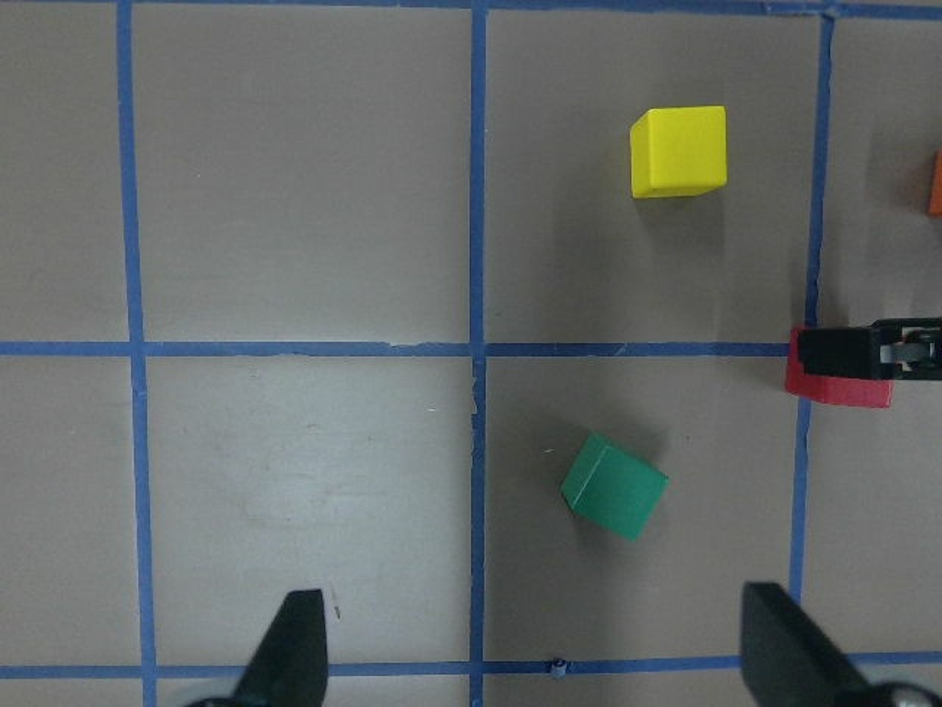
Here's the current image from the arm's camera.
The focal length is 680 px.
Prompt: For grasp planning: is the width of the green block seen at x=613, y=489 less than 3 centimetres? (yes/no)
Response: no

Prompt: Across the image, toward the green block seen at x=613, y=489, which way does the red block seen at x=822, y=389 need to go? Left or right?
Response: left

